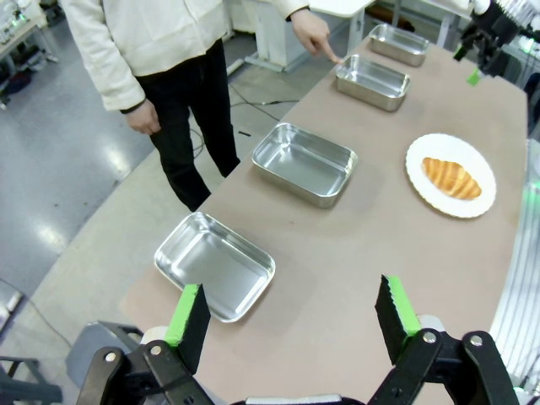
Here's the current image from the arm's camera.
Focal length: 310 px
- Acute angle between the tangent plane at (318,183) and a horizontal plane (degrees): 3 deg
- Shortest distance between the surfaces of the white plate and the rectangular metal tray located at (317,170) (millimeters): 116 millimeters
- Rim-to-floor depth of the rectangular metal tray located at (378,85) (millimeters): 49 millimeters
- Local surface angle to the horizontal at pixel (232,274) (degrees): 0 deg
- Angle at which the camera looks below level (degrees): 59 deg
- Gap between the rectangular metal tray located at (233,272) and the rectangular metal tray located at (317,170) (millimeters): 122 millimeters
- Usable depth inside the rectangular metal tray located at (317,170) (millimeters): 48 millimeters
